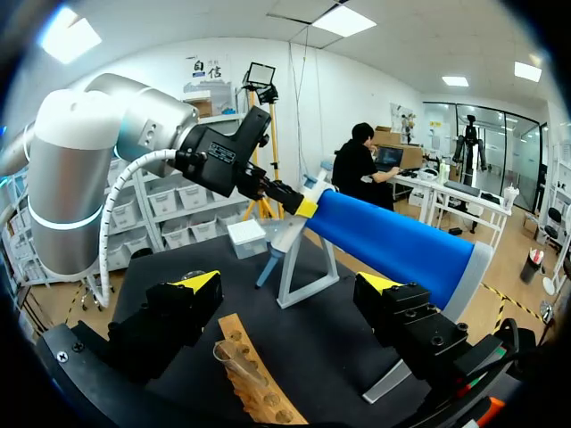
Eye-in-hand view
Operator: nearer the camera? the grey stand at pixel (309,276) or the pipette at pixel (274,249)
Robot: pipette
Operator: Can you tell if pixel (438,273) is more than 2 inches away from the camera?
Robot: Yes
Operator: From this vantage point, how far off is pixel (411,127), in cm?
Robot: 382
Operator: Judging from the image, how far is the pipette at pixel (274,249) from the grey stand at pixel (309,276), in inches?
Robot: 9
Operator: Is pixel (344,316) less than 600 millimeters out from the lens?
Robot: Yes
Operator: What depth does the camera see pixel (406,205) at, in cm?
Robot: 270
